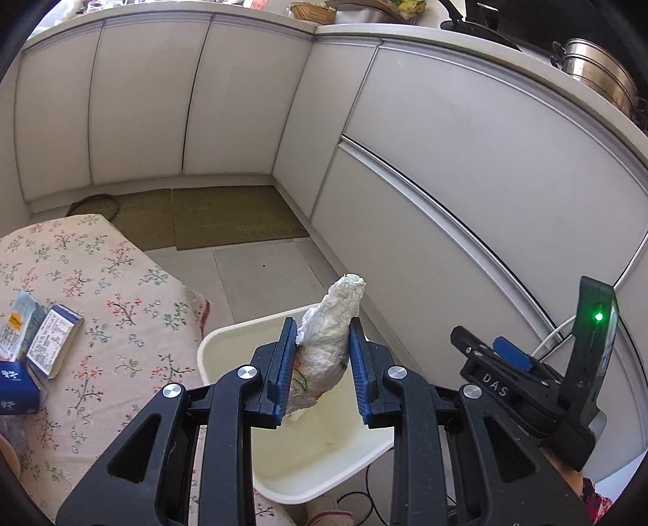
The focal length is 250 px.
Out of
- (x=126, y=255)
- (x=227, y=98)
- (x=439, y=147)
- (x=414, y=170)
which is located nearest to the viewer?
(x=126, y=255)

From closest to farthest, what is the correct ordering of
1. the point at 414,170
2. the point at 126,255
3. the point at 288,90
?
the point at 126,255 → the point at 414,170 → the point at 288,90

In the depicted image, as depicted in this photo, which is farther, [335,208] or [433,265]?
[335,208]

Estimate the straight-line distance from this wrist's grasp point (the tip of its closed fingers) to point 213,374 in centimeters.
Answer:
19.8

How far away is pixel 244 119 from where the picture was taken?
0.799 meters

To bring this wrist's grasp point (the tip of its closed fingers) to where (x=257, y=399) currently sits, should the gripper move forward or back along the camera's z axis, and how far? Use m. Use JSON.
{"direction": "back", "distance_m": 0.062}

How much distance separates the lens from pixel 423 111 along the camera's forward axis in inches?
16.70

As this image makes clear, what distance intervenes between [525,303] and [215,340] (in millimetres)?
473

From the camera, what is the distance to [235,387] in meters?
0.069

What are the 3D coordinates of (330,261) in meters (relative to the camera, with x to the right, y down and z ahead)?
(0.021, -0.011, 0.842)

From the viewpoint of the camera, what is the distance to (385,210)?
0.560 m

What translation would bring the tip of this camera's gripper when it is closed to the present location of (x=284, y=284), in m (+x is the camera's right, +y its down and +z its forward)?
(-0.114, 0.023, 0.593)

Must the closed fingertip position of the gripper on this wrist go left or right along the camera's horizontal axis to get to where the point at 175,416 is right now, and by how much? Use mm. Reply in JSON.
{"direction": "left", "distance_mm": 42}

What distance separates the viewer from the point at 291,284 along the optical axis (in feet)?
2.400

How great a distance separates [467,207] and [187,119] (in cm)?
89.9

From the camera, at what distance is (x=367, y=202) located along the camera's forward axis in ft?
1.993

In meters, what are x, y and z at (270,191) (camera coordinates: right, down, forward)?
(-0.240, -0.327, 1.072)

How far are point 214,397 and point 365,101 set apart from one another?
68.6 centimetres

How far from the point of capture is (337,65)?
0.597 m

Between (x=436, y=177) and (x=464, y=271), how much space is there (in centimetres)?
19.0

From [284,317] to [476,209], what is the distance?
37.0 centimetres

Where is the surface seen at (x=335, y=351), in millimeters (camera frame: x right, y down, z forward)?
(5, 39, 106)

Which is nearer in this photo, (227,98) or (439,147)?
(439,147)

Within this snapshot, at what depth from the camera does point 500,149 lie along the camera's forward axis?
316 millimetres

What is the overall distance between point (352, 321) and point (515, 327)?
0.400 meters

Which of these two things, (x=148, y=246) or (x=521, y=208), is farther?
(x=148, y=246)

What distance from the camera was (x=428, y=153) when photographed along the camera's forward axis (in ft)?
1.443
